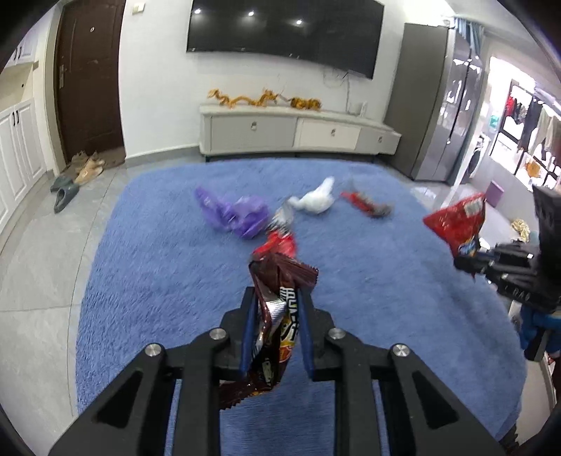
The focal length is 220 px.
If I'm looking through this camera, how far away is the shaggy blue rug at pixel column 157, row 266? 0.21 m
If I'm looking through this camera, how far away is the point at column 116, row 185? 1.12 m
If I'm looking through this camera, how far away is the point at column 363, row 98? 1.59 m
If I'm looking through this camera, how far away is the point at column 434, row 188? 1.78 m
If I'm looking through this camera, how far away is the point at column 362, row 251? 0.26 m
